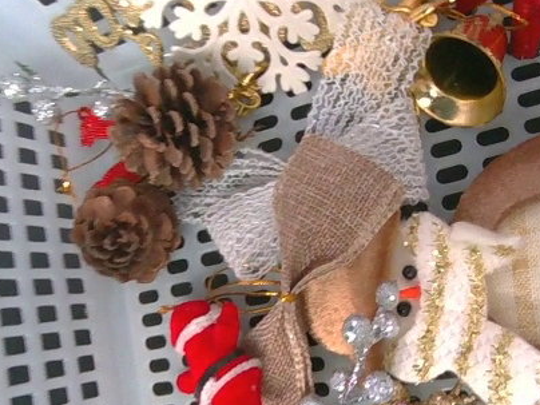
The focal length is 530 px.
Given that the gold bell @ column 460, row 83 won't move, must the burlap bow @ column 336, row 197 go left or right to reach it?
Right.
Locate the burlap bow first; is the white snowflake on its left or right side in the image?
Left.
Going by the image alone, is the burlap bow on the right or the left of the red Santa suit?
Right.
